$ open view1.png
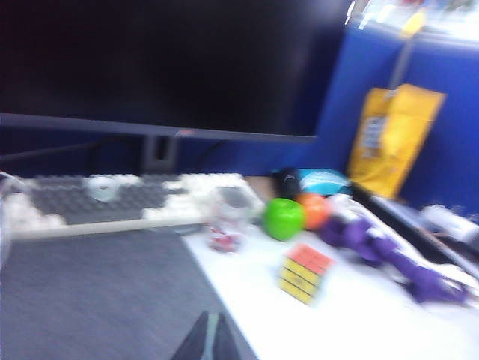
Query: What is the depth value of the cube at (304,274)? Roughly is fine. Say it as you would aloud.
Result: Five hundred millimetres.
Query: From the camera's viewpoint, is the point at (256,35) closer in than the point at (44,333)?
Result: Nope.
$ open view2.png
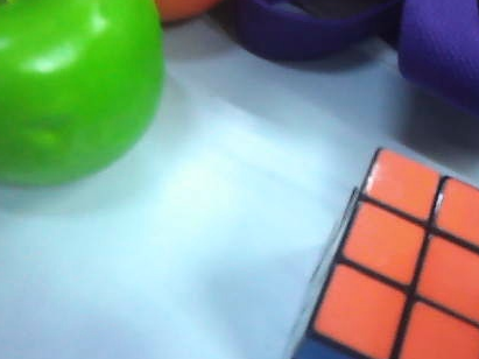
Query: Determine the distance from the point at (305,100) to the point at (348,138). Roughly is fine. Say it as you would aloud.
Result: Twenty-five millimetres.
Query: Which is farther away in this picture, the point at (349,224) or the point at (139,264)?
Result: The point at (139,264).
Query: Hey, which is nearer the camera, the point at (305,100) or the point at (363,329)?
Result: The point at (363,329).
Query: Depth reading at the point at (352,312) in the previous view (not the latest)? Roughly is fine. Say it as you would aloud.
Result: Five hundred fourteen millimetres.
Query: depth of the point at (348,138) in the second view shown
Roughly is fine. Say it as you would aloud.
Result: Two hundred fourteen millimetres.
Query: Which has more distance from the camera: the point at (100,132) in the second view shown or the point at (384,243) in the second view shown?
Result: The point at (100,132) in the second view shown.
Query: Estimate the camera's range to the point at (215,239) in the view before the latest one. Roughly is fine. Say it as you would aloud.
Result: Five hundred eighty-one millimetres.
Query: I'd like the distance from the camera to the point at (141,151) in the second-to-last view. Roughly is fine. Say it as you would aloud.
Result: Six hundred eighty-six millimetres.
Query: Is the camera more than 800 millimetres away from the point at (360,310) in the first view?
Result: Nope.
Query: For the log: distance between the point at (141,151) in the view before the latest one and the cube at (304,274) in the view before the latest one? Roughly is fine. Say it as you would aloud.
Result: Four hundred one millimetres.
